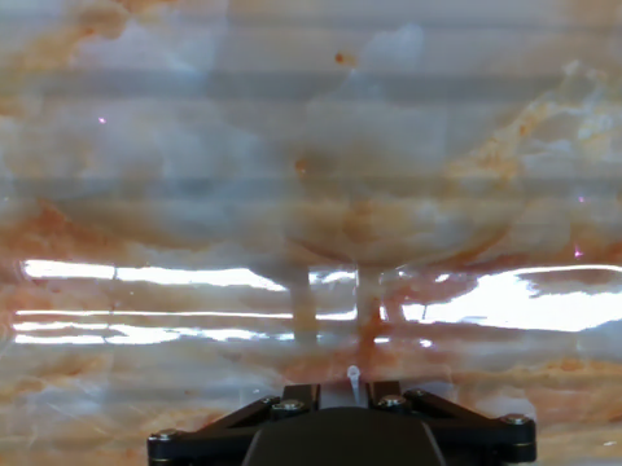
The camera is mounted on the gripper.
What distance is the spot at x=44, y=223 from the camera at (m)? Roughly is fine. 0.23
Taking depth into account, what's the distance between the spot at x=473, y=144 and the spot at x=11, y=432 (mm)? 269
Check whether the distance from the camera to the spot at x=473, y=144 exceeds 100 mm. Yep.
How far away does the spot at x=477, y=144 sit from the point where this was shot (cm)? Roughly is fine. 21
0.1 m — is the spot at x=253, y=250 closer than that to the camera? Nope.
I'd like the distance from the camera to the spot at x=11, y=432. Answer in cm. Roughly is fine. 31
